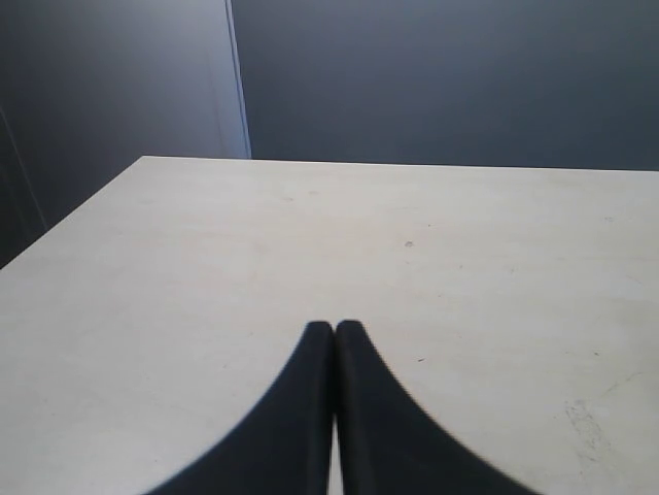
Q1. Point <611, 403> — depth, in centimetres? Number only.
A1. 34.9

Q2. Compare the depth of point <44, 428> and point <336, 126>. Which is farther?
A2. point <336, 126>

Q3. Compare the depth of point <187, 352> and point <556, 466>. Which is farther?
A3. point <187, 352>

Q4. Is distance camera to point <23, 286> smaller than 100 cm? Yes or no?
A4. yes

